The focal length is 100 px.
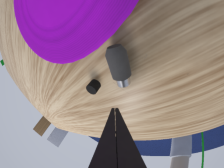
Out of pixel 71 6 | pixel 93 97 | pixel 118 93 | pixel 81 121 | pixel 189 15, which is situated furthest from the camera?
pixel 81 121

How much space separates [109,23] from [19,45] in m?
0.322

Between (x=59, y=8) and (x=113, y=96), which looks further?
(x=113, y=96)

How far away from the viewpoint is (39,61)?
0.185m

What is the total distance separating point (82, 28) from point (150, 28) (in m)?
0.069

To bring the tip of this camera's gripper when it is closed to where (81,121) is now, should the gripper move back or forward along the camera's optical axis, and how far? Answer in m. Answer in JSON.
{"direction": "forward", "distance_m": 0.185}

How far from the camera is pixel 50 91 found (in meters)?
0.266

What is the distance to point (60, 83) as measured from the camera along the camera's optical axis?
0.661ft

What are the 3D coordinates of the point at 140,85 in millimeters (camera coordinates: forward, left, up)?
(122, -37, -1)

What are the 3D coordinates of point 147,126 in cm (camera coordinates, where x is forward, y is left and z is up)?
(17.8, -7.4, -8.8)

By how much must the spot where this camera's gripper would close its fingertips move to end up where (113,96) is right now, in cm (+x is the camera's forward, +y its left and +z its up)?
(2.3, 0.2, 1.5)

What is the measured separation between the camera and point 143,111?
0.154 metres

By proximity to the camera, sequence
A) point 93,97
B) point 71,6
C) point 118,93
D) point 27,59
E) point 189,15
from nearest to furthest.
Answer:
1. point 189,15
2. point 71,6
3. point 118,93
4. point 93,97
5. point 27,59

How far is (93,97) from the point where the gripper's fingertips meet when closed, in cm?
6.4

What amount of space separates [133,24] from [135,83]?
0.238 feet

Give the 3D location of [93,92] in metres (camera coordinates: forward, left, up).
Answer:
(0.144, 0.029, -0.013)

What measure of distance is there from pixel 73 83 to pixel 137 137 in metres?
0.220

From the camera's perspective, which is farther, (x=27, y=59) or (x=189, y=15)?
(x=27, y=59)

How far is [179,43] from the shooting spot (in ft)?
0.233

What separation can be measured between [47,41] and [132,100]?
166mm

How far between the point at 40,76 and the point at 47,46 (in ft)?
0.507

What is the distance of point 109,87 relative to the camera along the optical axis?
147 mm

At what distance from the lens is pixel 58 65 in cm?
16.4

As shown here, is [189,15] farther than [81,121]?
No

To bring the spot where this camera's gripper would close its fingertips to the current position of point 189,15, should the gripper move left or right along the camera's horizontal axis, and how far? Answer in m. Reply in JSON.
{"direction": "right", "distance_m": 0.065}

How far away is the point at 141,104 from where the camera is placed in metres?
0.143

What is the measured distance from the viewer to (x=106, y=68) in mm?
126
